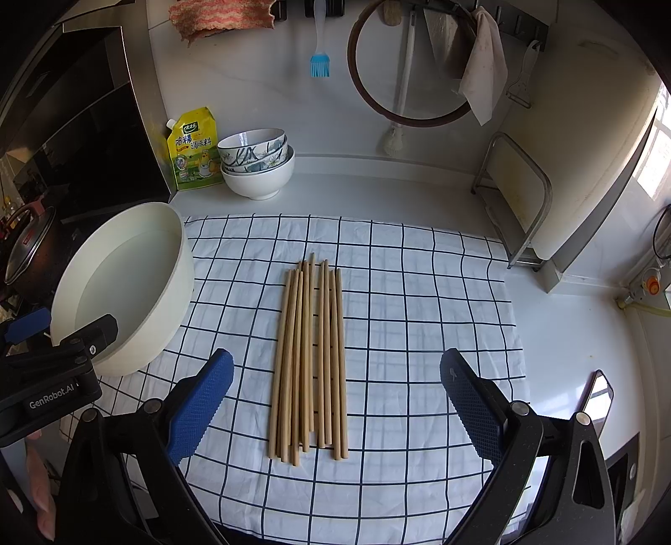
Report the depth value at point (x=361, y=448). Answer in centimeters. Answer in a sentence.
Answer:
The depth is 22.9 cm.
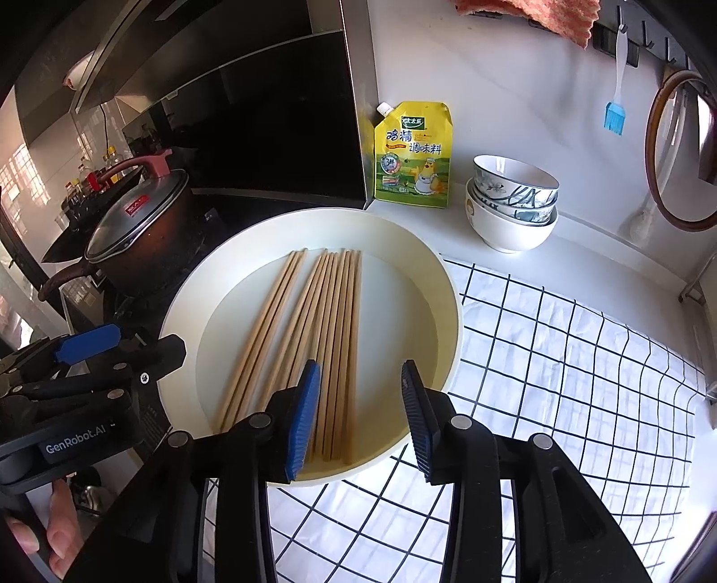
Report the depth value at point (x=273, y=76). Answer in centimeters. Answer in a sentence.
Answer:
The depth is 29.5 cm.
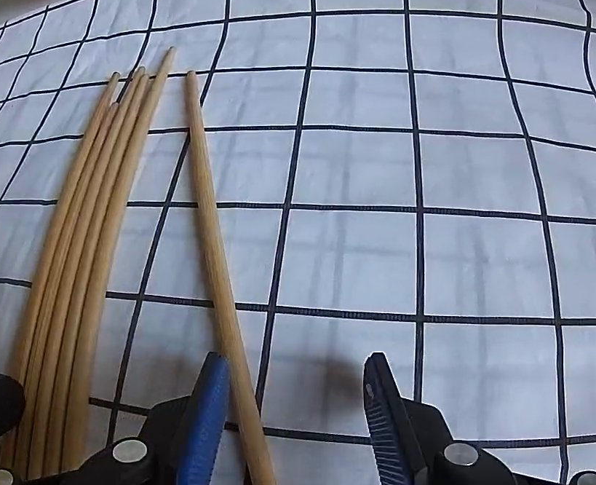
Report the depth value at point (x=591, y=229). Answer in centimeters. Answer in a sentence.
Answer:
The depth is 14.0 cm.
